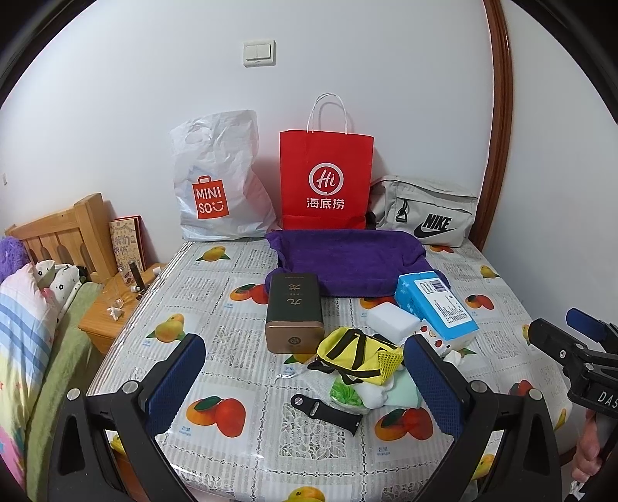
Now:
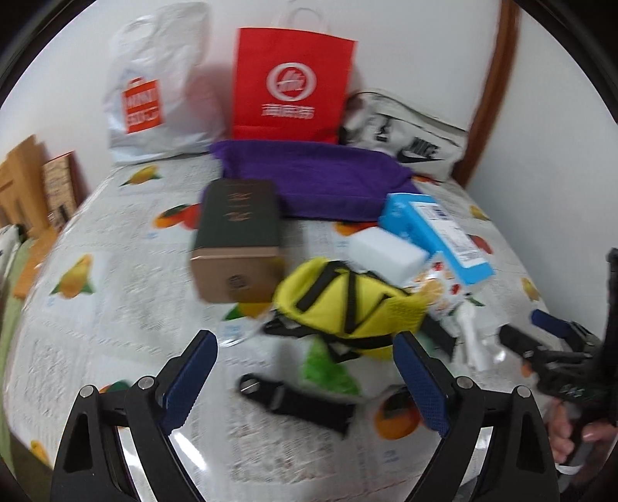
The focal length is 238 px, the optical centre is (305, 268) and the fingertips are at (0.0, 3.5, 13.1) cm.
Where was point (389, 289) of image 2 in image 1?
[384, 345]
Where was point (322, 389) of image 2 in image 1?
[341, 403]
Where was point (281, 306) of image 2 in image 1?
[319, 355]
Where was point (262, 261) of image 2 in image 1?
[310, 329]
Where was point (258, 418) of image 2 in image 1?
[301, 420]
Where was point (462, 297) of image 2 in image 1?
[446, 348]
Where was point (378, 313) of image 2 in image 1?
[373, 358]
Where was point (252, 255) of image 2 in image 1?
[304, 326]
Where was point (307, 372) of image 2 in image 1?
[333, 393]
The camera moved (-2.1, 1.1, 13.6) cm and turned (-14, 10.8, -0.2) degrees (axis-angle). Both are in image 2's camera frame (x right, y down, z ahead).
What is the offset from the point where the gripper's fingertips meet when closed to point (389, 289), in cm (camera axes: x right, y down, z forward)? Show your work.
Match in image 1: (384, 345)
Lens distortion: too large to triangulate
Depth by eye: about 17.7 cm
Right of the camera: about 6.6 cm
Down from the camera: about 1.6 cm
Offset = (right, down, depth) - fingertips = (6.6, 1.6, 17.7) - (0.0, 3.5, 13.1) = (6.6, -1.9, 4.6) cm
Would closing now pinch that exact spot? no
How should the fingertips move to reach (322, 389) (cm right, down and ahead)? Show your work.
Match in image 1: (341, 403)
Lens distortion: too large to triangulate
Depth by eye: about 15.3 cm
Right of the camera: about 1.2 cm
Down from the camera: about 8.6 cm
Offset = (right, down, depth) - fingertips = (1.2, 8.6, 15.3) - (0.0, 3.5, 13.1) = (1.2, 5.1, 2.2) cm
Would closing now pinch that exact spot? no
